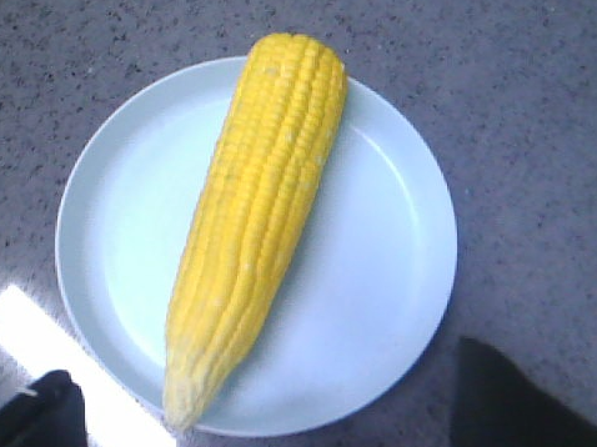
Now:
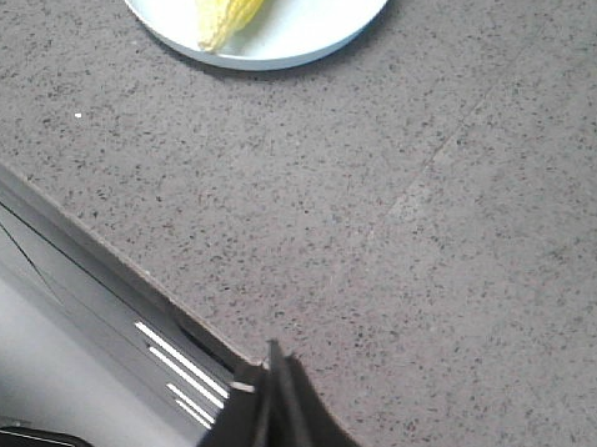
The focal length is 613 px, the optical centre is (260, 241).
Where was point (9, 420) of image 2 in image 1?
hidden
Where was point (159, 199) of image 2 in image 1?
out of view
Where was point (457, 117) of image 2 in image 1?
out of view
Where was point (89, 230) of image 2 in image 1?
out of view
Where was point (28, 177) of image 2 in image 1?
out of view
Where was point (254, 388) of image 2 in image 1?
on the gripper
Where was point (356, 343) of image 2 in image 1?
out of view
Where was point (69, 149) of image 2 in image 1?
out of view
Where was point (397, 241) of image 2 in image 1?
out of view
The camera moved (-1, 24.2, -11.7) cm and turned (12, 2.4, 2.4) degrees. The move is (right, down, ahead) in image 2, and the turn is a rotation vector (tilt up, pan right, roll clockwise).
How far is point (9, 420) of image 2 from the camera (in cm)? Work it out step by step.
In image 1: hidden, so can't triangulate
Estimated depth: about 110.7 cm
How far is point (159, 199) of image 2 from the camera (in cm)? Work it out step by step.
In image 1: out of view, so can't triangulate
Estimated depth: about 33.8 cm
